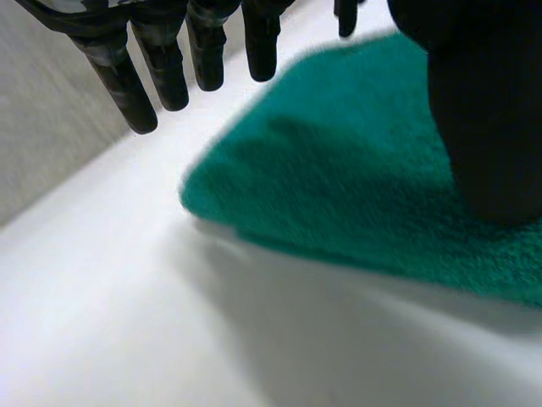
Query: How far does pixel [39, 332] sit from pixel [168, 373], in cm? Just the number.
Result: 13.7
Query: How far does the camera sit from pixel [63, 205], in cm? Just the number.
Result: 45.2
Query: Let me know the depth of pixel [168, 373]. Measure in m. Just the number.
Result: 0.160
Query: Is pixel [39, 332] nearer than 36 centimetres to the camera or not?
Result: Yes.
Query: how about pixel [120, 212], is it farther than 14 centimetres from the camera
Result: Yes.
